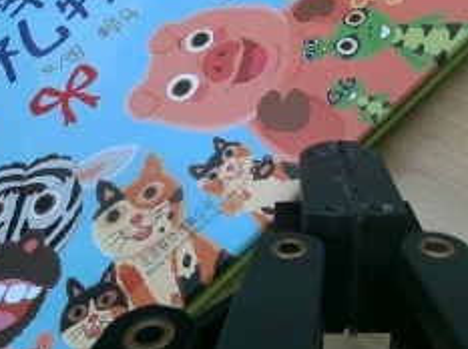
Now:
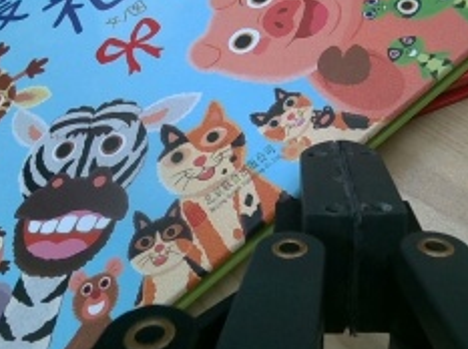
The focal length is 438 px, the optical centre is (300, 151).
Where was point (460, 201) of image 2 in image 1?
hidden
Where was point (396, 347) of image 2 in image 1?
on the gripper
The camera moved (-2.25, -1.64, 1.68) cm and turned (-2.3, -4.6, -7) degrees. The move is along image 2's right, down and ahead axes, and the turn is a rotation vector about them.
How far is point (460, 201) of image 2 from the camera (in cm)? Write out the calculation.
Match in image 1: hidden, so can't triangulate
Estimated depth ≈ 11.6 cm
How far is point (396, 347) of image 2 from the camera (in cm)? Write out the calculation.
Match in image 1: it moves with the camera, so can't triangulate
Estimated depth ≈ 7.1 cm
